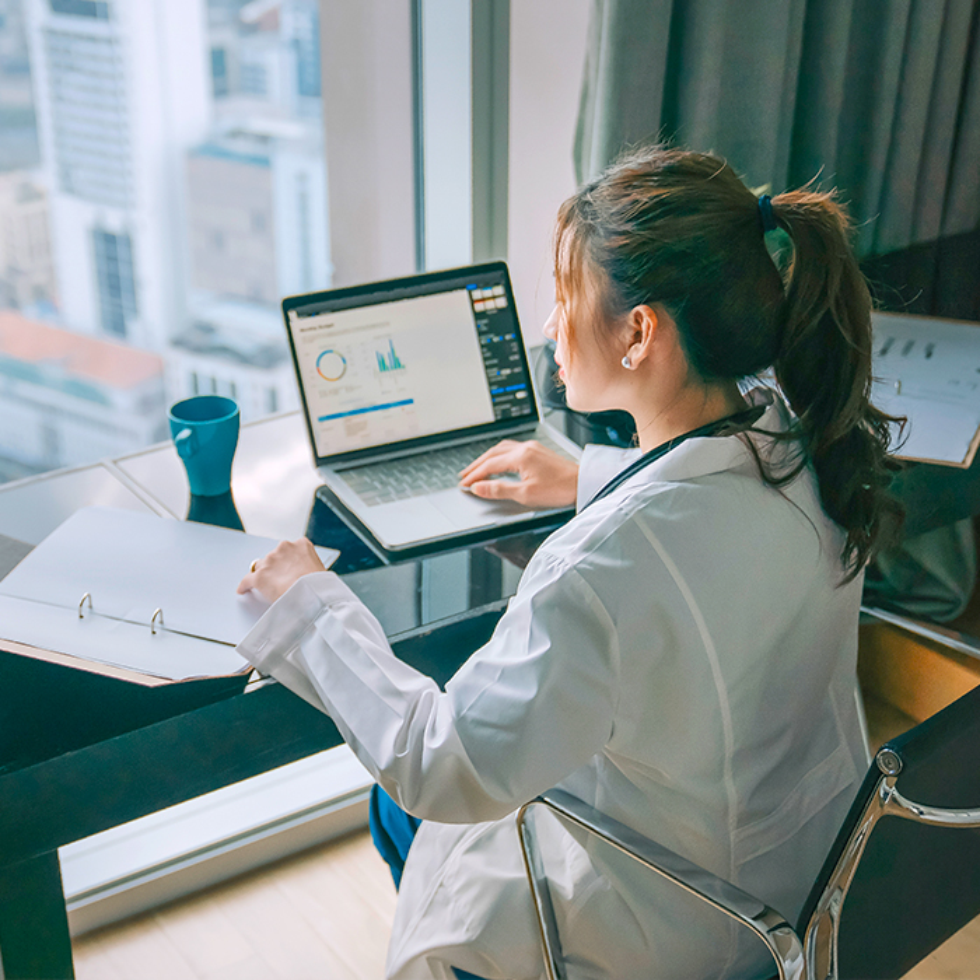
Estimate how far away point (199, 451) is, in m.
1.314
